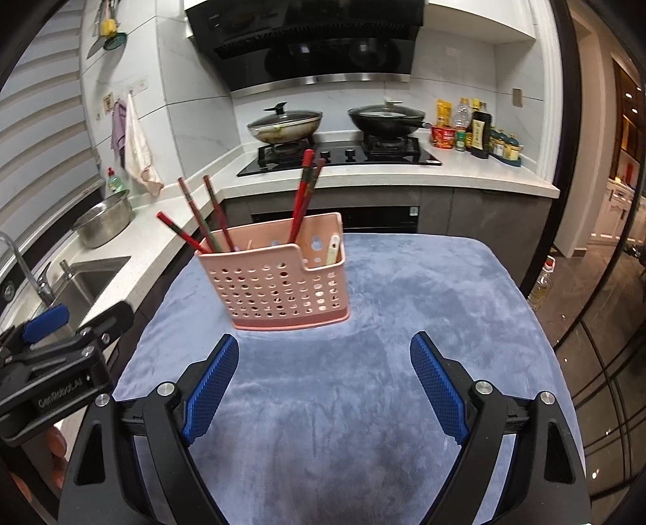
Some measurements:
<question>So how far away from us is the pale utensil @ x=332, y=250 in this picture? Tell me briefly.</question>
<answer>About 34.4 cm.</answer>
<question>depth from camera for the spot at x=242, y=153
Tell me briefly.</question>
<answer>121.6 cm.</answer>
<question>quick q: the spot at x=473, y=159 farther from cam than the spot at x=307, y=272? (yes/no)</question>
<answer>yes</answer>
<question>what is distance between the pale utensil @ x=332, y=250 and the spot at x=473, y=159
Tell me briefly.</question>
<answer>roughly 94.5 cm</answer>
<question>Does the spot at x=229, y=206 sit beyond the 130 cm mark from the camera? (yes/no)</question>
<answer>no</answer>
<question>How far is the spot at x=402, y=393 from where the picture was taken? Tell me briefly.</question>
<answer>The depth is 25.9 cm.</answer>
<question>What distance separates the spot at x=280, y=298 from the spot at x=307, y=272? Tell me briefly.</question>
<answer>~5.7 cm</answer>
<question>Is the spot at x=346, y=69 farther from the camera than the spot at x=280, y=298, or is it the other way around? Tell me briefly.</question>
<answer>The spot at x=346, y=69, it's more distant.</answer>
